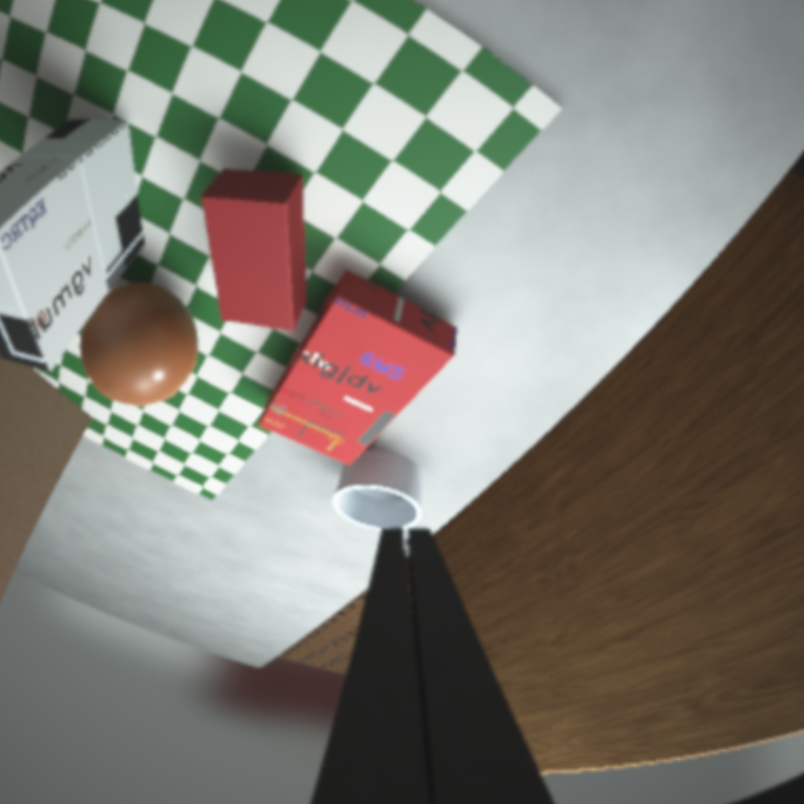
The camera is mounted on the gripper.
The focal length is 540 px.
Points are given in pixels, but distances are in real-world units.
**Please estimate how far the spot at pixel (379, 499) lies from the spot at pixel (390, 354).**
approximately 0.170 meters

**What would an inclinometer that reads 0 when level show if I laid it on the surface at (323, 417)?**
approximately 0°

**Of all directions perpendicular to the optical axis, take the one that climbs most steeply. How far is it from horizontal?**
approximately 50°

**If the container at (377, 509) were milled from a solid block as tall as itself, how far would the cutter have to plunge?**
approximately 0.023 meters

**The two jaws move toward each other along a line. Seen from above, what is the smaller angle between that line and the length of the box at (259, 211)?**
approximately 87°

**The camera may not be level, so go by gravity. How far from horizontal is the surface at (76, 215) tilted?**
approximately 90°

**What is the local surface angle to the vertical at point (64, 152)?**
approximately 0°

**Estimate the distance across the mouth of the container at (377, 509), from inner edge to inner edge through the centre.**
approximately 0.056 meters

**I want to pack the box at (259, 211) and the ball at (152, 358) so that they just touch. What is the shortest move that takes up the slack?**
approximately 0.020 meters

